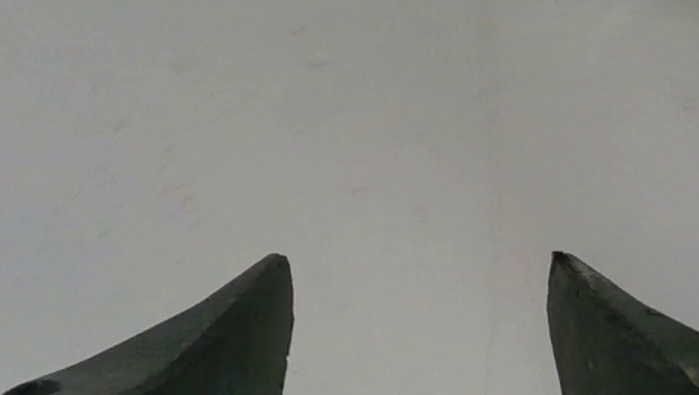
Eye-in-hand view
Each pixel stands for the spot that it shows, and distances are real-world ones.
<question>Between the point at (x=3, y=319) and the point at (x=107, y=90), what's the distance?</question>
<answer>About 13.1 cm.</answer>
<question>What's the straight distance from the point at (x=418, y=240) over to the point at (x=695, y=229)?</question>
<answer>About 10.6 cm.</answer>
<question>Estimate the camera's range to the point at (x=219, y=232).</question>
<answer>About 28.5 cm.</answer>
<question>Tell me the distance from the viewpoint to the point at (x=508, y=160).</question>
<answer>About 24.4 cm.</answer>
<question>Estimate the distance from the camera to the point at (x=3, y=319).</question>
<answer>About 32.9 cm.</answer>
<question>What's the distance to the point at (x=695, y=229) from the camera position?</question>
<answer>About 23.4 cm.</answer>
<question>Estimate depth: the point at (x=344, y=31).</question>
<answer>About 24.5 cm.</answer>
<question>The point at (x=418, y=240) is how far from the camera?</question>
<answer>About 26.3 cm.</answer>
